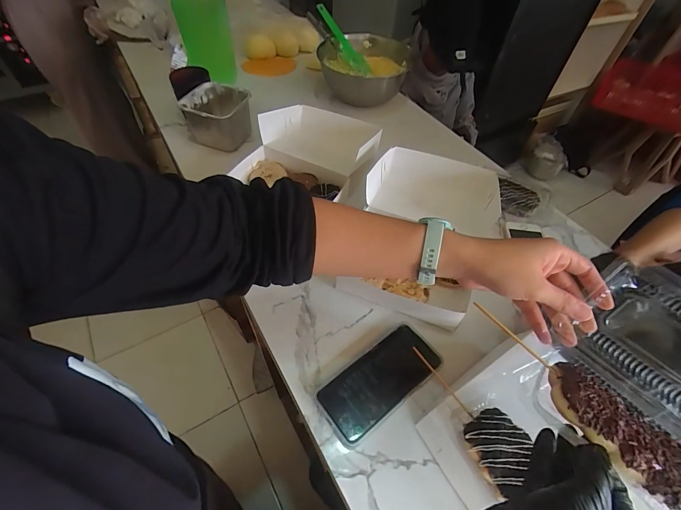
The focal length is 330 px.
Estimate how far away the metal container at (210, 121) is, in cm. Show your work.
Edge pixels: (178, 107), (249, 107)
Actual span parallel to the image plane ≈ 15.2 cm
Span in the image = 249 - 178 = 71 px
Depth = focal length · actual span / span in the image = 330 · 15.2 / 71 = 70.6 cm
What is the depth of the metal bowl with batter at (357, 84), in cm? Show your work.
Edge pixels: (316, 53), (409, 53)
Actual span parallel to the image plane ≈ 24.1 cm
Span in the image = 409 - 316 = 93 px
Depth = focal length · actual span / span in the image = 330 · 24.1 / 93 = 85.5 cm
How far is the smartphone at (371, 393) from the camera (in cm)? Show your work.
Edge pixels: (330, 422), (426, 341)
Actual span parallel to the image plane ≈ 16.2 cm
Span in the image = √((426 - 330)² + (422 - 341)²) = 126 px
Depth = focal length · actual span / span in the image = 330 · 16.2 / 126 = 42.4 cm
